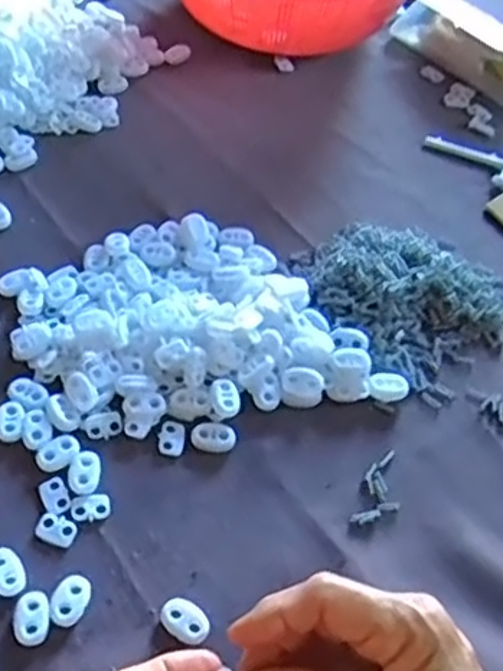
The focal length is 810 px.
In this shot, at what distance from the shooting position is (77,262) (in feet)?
1.599

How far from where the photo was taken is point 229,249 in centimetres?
50.0

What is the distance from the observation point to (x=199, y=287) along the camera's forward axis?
1.570 ft

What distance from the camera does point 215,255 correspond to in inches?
19.49

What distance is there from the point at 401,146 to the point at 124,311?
26.6 centimetres

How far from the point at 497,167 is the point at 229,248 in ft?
0.726

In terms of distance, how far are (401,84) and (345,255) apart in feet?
0.770

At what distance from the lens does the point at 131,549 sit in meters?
0.382

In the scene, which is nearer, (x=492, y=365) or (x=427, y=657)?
(x=427, y=657)

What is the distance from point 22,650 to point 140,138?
365mm

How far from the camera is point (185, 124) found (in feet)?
1.942

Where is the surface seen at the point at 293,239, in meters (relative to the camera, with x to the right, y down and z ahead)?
(0.027, -0.062, 0.530)

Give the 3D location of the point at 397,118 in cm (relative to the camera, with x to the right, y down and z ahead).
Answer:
(11.0, -16.5, 62.7)

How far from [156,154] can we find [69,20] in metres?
0.147

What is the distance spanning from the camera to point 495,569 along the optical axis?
40.4cm

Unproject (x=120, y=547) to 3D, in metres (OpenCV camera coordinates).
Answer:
(-0.062, 0.100, 0.382)

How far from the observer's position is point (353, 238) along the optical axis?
1.685ft

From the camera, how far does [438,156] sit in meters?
0.600

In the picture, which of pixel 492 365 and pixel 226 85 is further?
pixel 226 85

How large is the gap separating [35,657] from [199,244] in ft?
0.842

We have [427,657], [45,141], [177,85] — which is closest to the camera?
[427,657]

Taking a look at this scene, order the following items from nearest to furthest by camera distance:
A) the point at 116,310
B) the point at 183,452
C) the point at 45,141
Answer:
the point at 183,452
the point at 116,310
the point at 45,141

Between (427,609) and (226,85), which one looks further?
(226,85)
